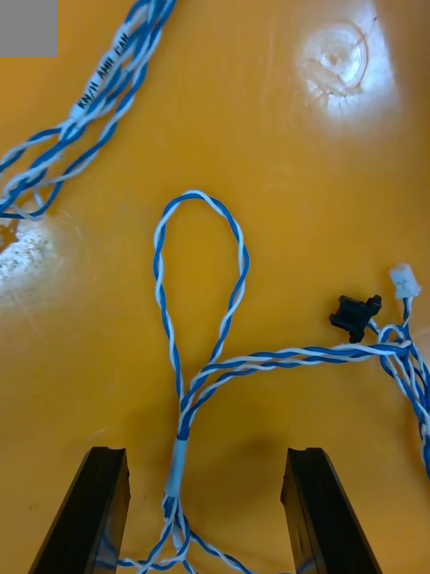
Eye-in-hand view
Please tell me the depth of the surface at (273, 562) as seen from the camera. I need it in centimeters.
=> 12.6 centimeters
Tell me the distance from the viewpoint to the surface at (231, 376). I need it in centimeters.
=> 10.4 centimeters
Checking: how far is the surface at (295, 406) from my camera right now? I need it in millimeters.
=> 110 millimeters
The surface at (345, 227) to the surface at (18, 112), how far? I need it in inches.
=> 3.6 inches
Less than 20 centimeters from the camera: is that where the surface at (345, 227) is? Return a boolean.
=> True
